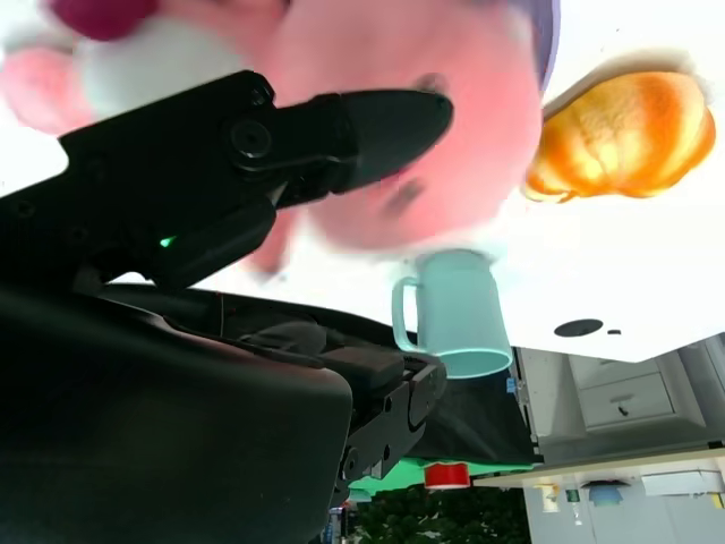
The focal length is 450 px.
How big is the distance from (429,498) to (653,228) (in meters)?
3.92

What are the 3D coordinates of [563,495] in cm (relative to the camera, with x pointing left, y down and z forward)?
(-89.4, 99.6, 199.9)

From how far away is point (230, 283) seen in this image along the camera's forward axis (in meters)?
0.45

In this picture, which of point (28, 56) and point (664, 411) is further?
point (664, 411)

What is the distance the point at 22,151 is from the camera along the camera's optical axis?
1.050 ft

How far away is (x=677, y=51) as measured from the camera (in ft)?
0.73

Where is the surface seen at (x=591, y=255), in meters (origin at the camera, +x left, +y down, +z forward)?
(-0.200, -0.018, 0.393)

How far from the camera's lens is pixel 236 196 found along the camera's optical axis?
79 mm

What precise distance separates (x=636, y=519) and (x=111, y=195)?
2202 millimetres

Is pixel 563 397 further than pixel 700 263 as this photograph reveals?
Yes

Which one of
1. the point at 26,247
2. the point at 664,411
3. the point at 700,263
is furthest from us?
the point at 664,411

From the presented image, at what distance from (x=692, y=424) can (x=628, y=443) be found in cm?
22.5

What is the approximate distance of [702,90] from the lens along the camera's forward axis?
24.2cm

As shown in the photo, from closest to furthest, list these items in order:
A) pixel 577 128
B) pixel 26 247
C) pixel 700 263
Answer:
1. pixel 26 247
2. pixel 577 128
3. pixel 700 263

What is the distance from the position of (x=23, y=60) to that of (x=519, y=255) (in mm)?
374

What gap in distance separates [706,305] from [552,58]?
16.52 inches

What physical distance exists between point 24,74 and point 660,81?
13.54 inches

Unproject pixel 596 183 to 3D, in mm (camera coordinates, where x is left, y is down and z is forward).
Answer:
(-131, -53, 253)

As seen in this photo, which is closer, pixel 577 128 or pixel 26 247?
pixel 26 247

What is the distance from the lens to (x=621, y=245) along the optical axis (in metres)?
0.38

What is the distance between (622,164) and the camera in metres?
0.23

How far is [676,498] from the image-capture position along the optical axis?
161.8 centimetres

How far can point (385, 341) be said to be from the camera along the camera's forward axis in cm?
78.1
